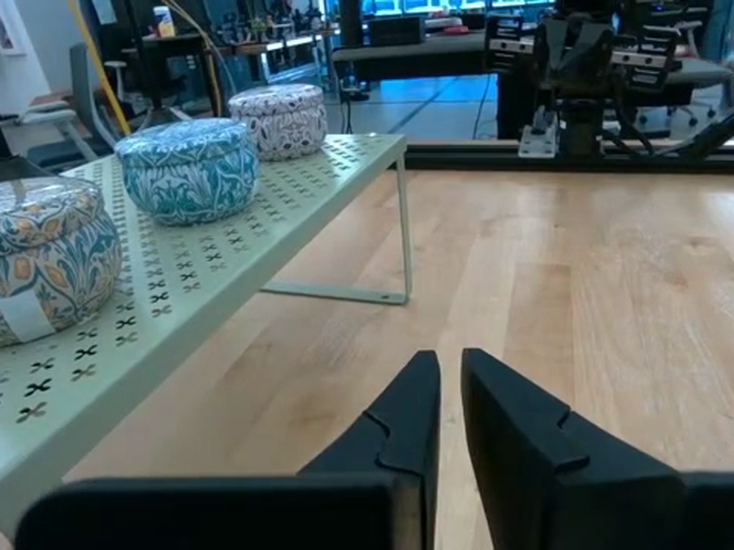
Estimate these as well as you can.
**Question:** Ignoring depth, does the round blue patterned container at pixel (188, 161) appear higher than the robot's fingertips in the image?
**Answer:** Yes.

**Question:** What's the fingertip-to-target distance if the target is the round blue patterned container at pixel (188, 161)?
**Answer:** 6.3 in.

